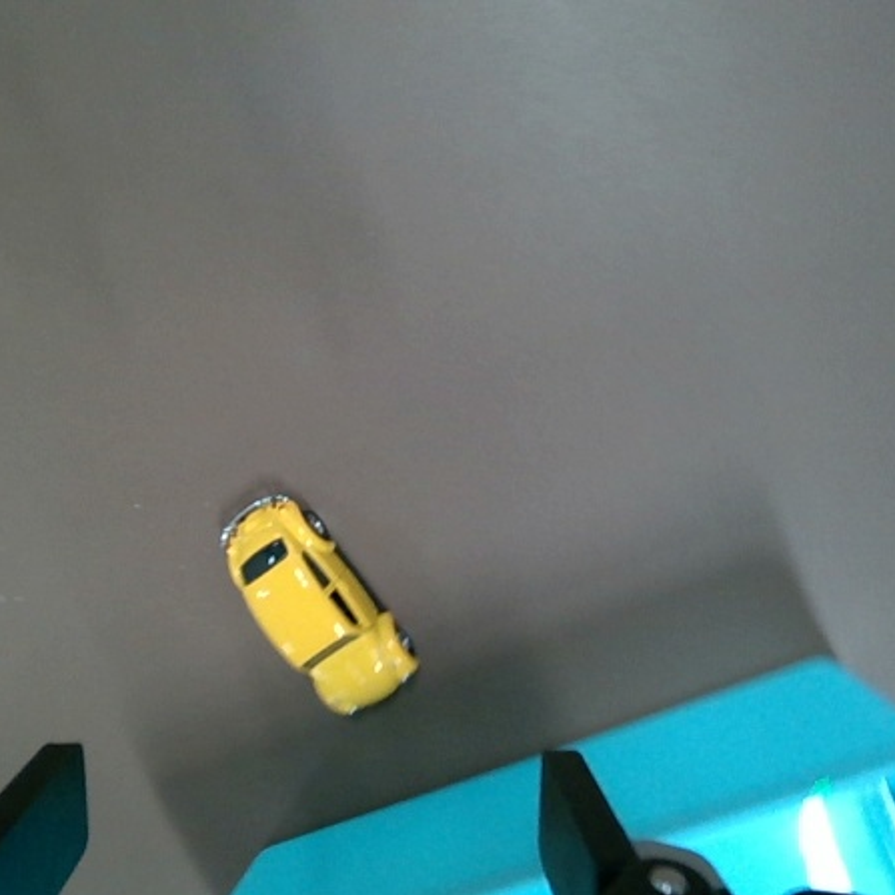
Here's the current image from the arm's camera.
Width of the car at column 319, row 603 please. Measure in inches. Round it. 2 inches
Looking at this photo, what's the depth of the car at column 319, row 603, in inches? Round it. 13 inches
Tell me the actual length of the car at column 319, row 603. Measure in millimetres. 109 millimetres
